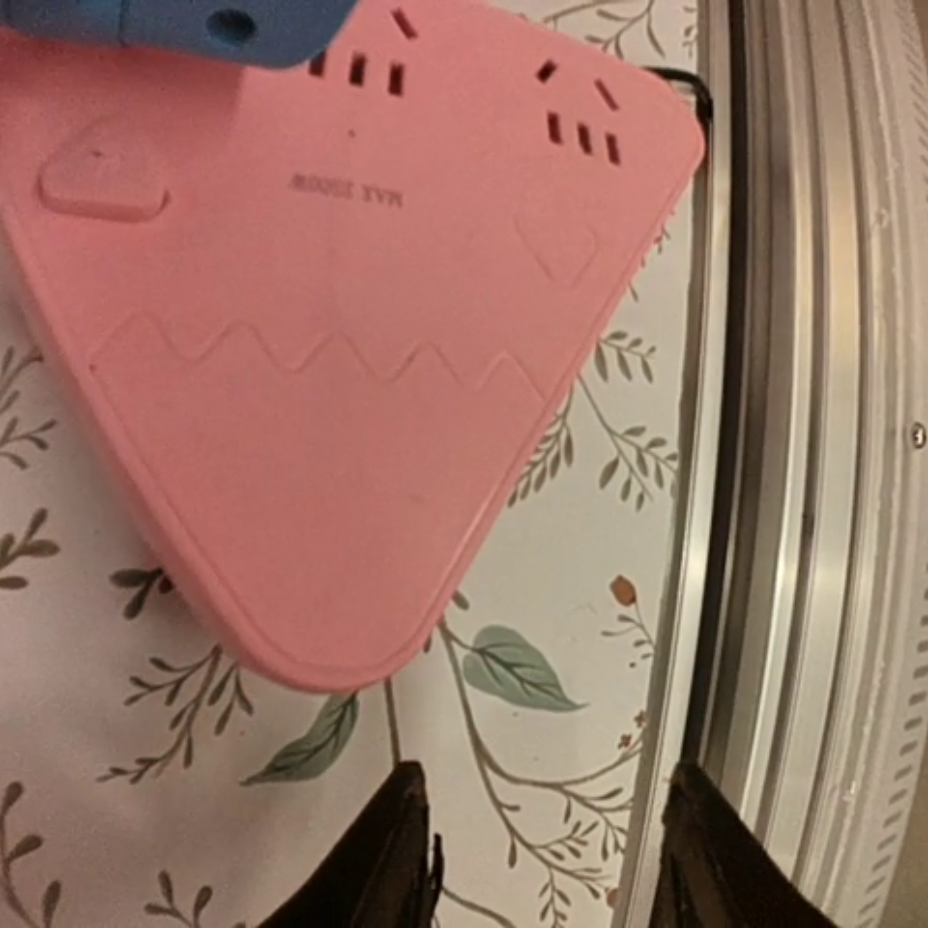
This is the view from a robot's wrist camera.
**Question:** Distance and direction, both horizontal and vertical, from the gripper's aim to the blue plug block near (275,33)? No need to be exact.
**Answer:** Roughly 3 cm to the left and 10 cm up.

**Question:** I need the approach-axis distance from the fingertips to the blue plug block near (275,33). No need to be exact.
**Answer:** 1 cm more.

